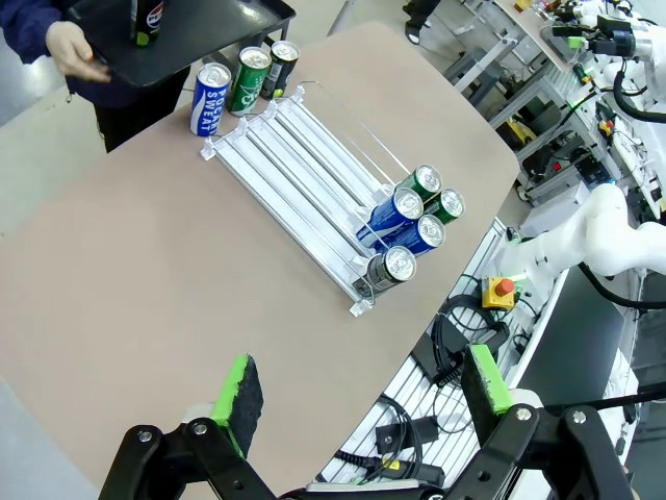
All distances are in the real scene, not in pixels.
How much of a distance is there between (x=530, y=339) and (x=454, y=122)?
0.633m

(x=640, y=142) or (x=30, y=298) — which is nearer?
(x=30, y=298)

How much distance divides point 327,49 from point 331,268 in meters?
0.541

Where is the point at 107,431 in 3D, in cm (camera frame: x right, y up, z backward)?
(-31.1, -24.4, -41.6)

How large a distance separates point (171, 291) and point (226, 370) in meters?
0.140

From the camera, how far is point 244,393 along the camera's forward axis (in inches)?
5.07

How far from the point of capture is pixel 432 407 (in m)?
0.781

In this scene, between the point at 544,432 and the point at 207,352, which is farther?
the point at 207,352

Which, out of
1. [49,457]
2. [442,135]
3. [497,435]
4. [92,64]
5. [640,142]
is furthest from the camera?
[640,142]

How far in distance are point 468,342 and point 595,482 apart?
33.57 inches

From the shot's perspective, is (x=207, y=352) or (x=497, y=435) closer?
(x=497, y=435)

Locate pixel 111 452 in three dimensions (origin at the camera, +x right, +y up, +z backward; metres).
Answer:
(-0.306, -0.273, -0.409)

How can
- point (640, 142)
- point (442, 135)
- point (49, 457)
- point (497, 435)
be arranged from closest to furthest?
1. point (497, 435)
2. point (442, 135)
3. point (49, 457)
4. point (640, 142)

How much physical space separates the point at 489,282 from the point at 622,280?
121.94 inches

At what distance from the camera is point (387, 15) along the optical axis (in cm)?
260.7

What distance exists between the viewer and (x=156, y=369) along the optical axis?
473 millimetres

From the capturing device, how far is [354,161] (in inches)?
28.09

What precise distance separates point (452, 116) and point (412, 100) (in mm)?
124

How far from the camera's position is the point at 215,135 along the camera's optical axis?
2.025ft

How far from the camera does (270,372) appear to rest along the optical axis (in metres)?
0.535

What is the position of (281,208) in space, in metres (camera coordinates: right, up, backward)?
(-0.084, 0.076, -0.616)

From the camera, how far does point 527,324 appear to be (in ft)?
3.163

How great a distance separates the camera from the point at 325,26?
2237mm
